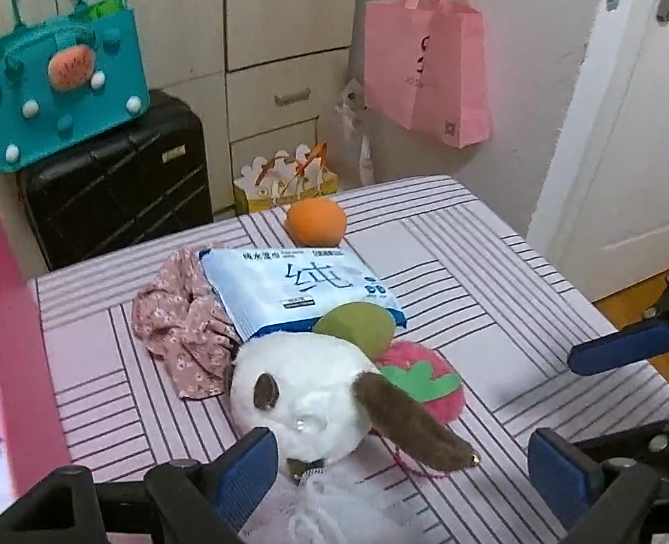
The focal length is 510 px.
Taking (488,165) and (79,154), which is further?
(488,165)

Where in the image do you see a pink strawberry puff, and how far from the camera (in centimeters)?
[426, 381], 28.1 centimeters

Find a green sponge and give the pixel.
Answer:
[356, 323]

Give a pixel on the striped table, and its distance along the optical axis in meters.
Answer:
(529, 278), 0.407 meters

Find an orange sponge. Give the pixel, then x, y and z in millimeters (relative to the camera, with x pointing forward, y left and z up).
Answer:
(315,221), at (399, 15, 39)

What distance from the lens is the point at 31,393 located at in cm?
23.4

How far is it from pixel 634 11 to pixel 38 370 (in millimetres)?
924

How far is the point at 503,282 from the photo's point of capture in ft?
1.309

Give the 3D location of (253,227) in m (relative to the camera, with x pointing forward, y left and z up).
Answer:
(0.434, 0.069, 0.039)

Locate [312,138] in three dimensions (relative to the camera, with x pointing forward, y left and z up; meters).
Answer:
(1.359, 0.065, 0.362)

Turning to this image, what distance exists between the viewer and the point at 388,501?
26.0cm

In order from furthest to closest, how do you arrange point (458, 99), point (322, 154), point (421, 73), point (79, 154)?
point (322, 154)
point (421, 73)
point (458, 99)
point (79, 154)

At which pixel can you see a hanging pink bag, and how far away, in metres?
(426, 72), 0.944 metres

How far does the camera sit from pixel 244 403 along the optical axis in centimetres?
23.8

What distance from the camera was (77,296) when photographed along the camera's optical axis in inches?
14.32

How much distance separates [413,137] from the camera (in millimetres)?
1141

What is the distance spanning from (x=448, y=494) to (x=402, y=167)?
40.45 inches

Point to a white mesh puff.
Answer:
(336, 525)

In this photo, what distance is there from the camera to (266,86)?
3.873ft

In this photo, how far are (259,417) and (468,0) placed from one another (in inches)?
34.98

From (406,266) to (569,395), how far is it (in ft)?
0.534

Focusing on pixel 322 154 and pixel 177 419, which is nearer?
pixel 177 419

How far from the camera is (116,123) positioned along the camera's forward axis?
0.820 m
